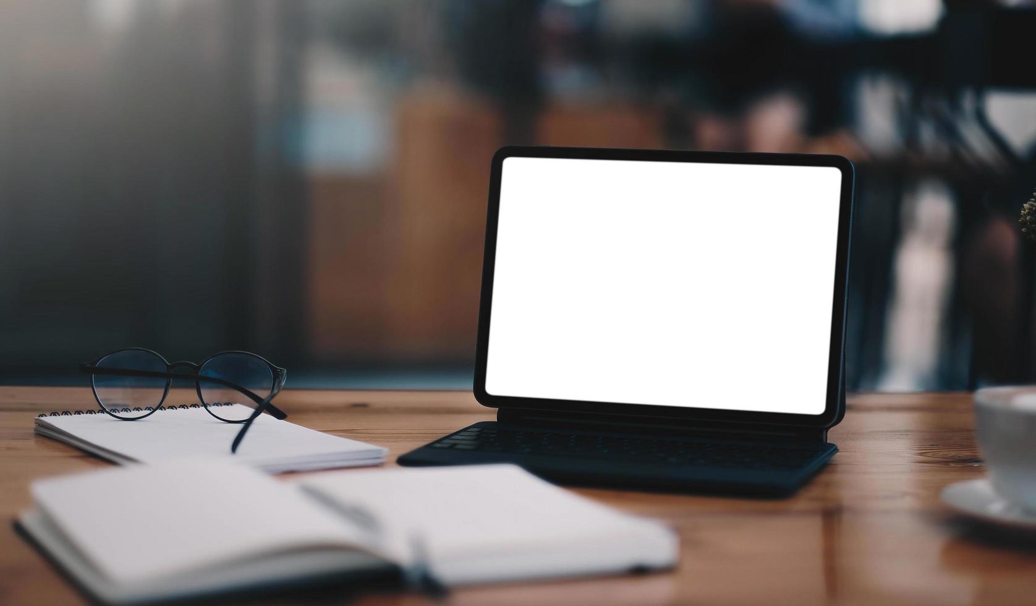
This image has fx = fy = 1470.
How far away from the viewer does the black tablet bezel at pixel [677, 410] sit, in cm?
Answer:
96.8 centimeters.
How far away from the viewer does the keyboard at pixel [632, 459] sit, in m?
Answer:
0.877 meters.
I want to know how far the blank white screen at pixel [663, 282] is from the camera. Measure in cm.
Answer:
98.5 centimeters.
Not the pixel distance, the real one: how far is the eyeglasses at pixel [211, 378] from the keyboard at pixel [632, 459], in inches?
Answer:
12.0 inches.
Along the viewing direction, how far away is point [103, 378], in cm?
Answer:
100.5 centimeters.
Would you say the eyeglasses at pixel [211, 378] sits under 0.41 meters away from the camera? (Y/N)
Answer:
N.
